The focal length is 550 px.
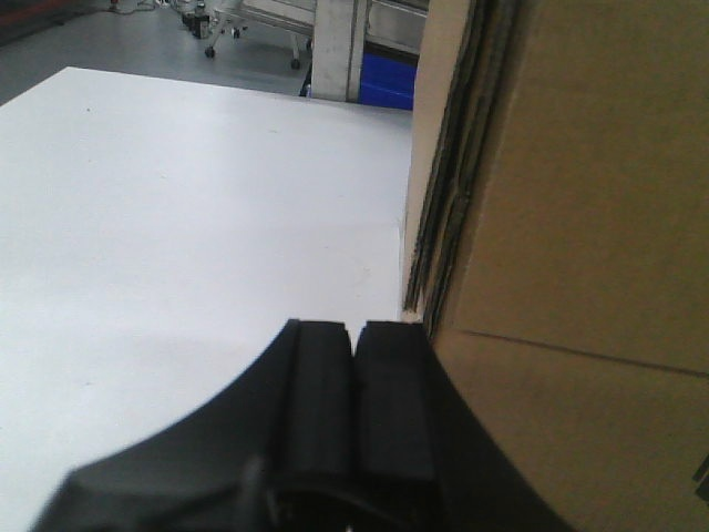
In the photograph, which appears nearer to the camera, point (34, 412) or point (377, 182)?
point (34, 412)

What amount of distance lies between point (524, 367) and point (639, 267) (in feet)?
0.167

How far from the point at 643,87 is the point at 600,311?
72mm

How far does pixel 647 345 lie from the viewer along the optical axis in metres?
0.179

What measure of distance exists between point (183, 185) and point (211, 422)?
1.493 feet

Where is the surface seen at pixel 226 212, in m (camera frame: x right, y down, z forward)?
(-0.099, -0.025, 0.471)

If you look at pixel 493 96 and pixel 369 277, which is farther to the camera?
pixel 369 277

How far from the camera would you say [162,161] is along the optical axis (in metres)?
0.537

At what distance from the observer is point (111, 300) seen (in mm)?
363

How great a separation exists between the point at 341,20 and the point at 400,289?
0.438m

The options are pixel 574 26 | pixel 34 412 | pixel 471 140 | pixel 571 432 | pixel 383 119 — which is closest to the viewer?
pixel 574 26

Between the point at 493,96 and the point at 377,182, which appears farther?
the point at 377,182

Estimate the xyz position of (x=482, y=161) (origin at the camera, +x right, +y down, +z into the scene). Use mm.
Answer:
(41, -23, 158)

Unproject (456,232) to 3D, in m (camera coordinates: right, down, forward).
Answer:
(0.037, -0.003, 0.174)

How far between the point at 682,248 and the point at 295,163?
0.438 m

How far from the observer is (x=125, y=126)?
1.950 ft

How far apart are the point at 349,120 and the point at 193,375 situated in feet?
1.407

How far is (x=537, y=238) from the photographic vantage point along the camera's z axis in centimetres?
16.1

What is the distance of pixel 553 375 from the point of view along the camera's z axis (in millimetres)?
190

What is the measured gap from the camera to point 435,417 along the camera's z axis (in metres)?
0.079

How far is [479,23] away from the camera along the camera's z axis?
149 millimetres

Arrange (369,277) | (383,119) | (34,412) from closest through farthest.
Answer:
(34,412), (369,277), (383,119)

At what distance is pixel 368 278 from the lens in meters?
0.413
